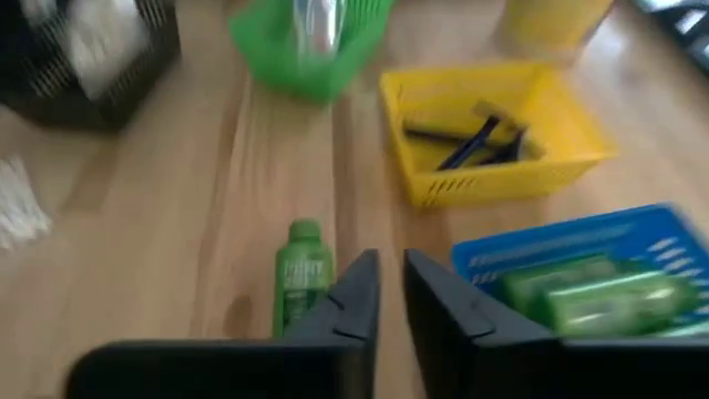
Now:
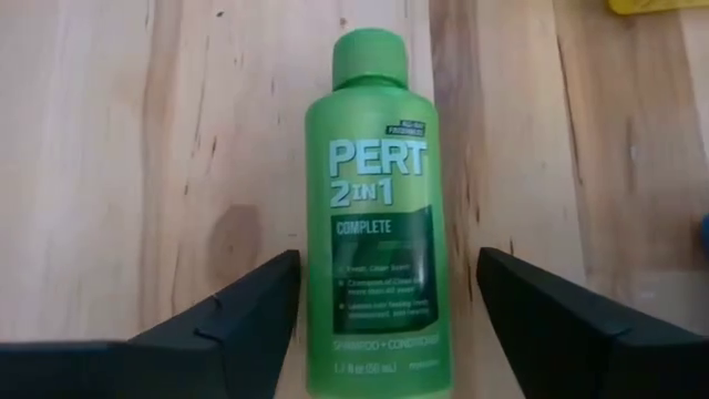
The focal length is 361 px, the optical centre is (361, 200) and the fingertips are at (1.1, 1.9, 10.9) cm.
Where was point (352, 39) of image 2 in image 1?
[298, 223]
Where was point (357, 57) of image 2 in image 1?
[299, 229]
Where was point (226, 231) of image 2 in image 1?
[235, 307]
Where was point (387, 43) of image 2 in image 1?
[310, 224]
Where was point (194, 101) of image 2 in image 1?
[224, 250]
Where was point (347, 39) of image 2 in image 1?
[295, 223]
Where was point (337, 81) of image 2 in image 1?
[290, 239]
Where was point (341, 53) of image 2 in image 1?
[292, 229]
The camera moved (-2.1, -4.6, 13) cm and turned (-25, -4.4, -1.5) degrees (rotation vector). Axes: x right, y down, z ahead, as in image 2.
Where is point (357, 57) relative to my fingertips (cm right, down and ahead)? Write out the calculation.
In image 1: (299, 229)
Lens distortion: small
Without the rotation = (299, 229) rotated by (25, 4.4, 1.5) degrees = (326, 65)
Shift in x = 326 − 357 = -31 px
Pixels from centre = 326 − 361 = -35 px
Depth = (focal length × move right − pixels from centre × move ahead) / shift = (361 × (-2.1) − (-35) × 13) / (-31) = (-758.1 − (-455)) / (-31) = -303.1 / (-31) = 9.8 cm
Right of the camera = (x − centre x) × depth / focal length = (357 − 361) × 9.8 / 361 = -0.1 cm
Down from the camera = (y − centre y) × depth / focal length = (57 − 200) × 9.8 / 361 = -3.9 cm
From the fingertips = (right, down, depth) − fingertips = (-0.1, -3.9, 9.8) − (1.1, 1.9, 10.9) = (-1.2, -5.8, -1.1) cm
If I closed now, would that point be between the fingertips? no
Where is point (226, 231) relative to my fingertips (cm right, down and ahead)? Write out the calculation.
In image 1: (235, 307)
Lens distortion: small
Without the rotation = (235, 307) rotated by (25, 4.4, 1.5) degrees = (268, 143)
Shift in y = 143 − 231 = -88 px
Pixels from centre = 143 − 200 = -57 px
Depth = (focal length × move down − pixels from centre × move ahead) / shift = (361 × (-4.6) − (-57) × 13) / (-88) = (-1660.6 − (-741)) / (-88) = -919.6 / (-88) = 10.5 cm
Right of the camera = (x − centre x) × depth / focal length = (226 − 361) × 10.5 / 361 = -3.9 cm
Down from the camera = (y − centre y) × depth / focal length = (231 − 200) × 10.5 / 361 = 0.9 cm
From the fingertips = (right, down, depth) − fingertips = (-3.9, 0.9, 10.5) − (1.1, 1.9, 10.9) = (-5.0, -1.0, -0.4) cm
If I closed now, would that point be between the fingertips? maybe
